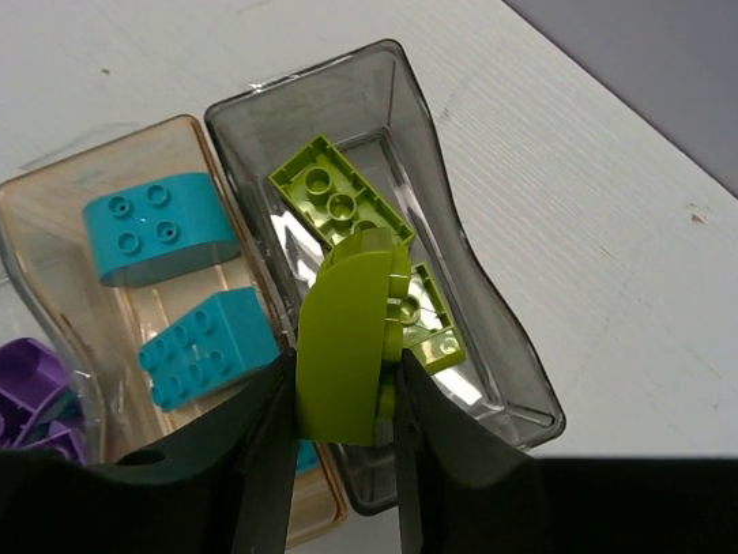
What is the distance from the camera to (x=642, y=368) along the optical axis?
249 millimetres

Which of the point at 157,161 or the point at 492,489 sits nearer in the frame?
the point at 492,489

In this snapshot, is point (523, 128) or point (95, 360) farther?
point (523, 128)

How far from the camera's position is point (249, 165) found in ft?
0.79

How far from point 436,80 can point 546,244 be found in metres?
0.10

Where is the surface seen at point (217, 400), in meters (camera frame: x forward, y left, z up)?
(0.233, 0.067, -0.055)

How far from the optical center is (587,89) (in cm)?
27.4

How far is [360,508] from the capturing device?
0.18 metres

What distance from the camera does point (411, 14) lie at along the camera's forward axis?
28.1cm

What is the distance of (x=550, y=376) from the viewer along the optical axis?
0.816 ft

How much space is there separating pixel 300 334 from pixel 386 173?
15.5 centimetres

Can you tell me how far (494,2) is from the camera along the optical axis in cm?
28.2

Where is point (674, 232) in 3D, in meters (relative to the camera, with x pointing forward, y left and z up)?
(0.261, -0.150, 0.022)

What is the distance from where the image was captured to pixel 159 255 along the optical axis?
0.719ft

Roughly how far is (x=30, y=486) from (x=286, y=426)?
0.272 ft

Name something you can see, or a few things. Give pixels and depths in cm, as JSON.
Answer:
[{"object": "lime green rounded lego", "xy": [346, 335], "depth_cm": 12.5}]

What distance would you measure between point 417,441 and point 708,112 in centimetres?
27.1
